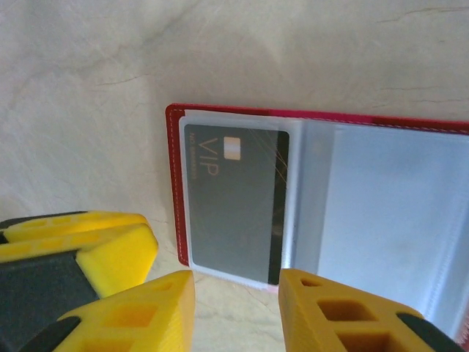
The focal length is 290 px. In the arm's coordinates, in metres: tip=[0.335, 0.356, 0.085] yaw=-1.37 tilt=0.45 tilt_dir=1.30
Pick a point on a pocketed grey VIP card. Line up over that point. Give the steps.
Pocketed grey VIP card: at (237, 166)
Where the gripper would land: (280, 220)
Error right in the picture ≈ -0.021 m
Error up in the picture ≈ 0.026 m
Picture right, in the arm's axes = (cos(yaw), sin(yaw)) = (cos(-1.37), sin(-1.37)) = (0.199, -0.980)
Picture up, in the arm's axes = (-sin(yaw), cos(yaw)) = (0.980, 0.199)
Move = error right · picture right + error up · picture up = -0.021 · (0.199, -0.980) + 0.026 · (0.980, 0.199) = (0.021, 0.026) m
Target = tip + move = (0.335, 0.356) + (0.021, 0.026) = (0.356, 0.382) m
Length of the move = √(0.021² + 0.026²) = 0.033 m
Already lined up (within 0.02 m)? 0.033 ≥ 0.02, so no
